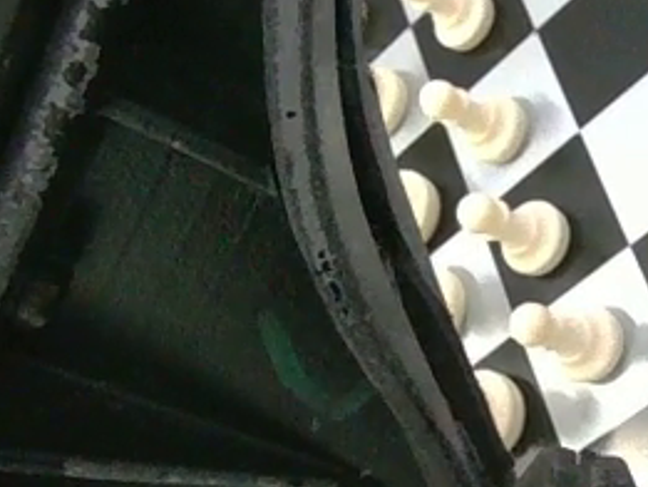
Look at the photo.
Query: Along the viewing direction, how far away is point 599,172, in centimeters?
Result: roughly 22.1 cm
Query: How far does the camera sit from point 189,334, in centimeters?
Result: roughly 11.9 cm
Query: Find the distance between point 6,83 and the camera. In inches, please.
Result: roughly 3.4 in
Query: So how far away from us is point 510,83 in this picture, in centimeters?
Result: roughly 24.9 cm
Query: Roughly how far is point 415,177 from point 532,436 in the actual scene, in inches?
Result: roughly 2.8 in
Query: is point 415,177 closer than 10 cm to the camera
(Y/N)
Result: N
